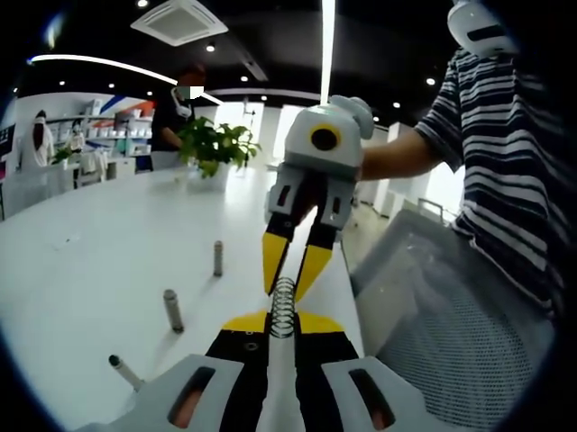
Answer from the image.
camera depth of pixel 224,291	25.1 centimeters
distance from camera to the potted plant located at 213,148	72.5 centimeters
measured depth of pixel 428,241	23.7 centimeters
